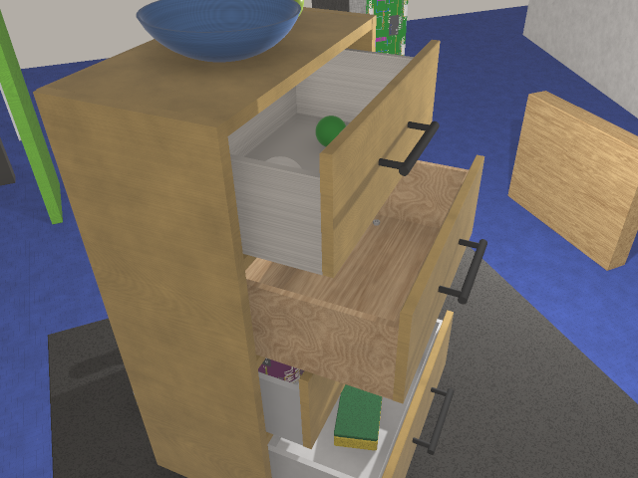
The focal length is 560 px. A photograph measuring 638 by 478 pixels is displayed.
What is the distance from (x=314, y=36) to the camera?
2.222 ft

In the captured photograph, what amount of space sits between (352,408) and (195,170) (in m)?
0.556

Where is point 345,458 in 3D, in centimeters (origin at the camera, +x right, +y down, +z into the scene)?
(4.2, 34.5, 87.8)

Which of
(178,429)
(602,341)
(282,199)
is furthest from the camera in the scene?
(602,341)

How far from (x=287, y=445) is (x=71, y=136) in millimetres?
585

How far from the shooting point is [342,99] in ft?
2.653

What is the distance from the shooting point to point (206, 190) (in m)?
0.514

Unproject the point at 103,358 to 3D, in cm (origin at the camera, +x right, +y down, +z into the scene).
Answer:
(-41.1, 22.9, 108.5)

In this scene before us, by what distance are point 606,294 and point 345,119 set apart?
191.5cm

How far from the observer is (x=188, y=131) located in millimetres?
484

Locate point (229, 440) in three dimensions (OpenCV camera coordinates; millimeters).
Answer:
(-120, 271, 758)

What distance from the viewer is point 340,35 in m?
0.680

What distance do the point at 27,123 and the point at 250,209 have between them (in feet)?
7.749

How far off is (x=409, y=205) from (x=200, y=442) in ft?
1.511

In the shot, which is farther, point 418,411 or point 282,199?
point 418,411

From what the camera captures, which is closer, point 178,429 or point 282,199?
point 282,199

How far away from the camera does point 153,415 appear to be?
0.811m

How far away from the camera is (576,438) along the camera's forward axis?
0.911 m

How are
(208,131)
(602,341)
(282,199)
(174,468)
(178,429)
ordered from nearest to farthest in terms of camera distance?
1. (208,131)
2. (282,199)
3. (178,429)
4. (174,468)
5. (602,341)

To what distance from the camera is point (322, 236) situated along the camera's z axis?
51.4 cm

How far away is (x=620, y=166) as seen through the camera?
7.248 ft

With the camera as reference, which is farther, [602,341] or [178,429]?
[602,341]

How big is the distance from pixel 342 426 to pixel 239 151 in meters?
0.463
